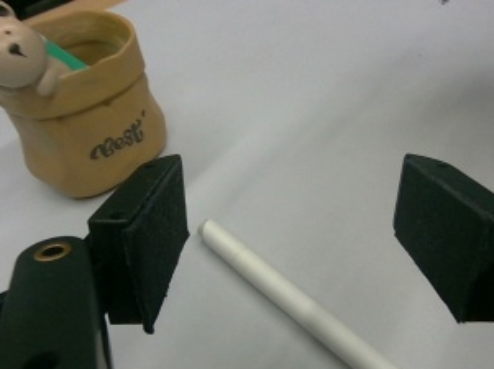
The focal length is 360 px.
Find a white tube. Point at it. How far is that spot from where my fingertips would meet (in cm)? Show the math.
Where the fingertips would meet: at (283, 181), depth ≈ 10.8 cm
White tube: at (375, 368), depth ≈ 14.7 cm
Forward = object depth - fingertip depth = 14.7 - 10.8 = 3.9 cm
Right of the fingertips ≈ 4.0 cm
Down from the fingertips ≈ 7.6 cm
Straight-line distance = √(forward² + right² + down²) = √(3.9² + 4.0² + 7.6²) = 9.4 cm
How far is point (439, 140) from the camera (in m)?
0.243
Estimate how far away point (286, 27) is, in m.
0.347
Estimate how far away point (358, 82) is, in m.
0.287
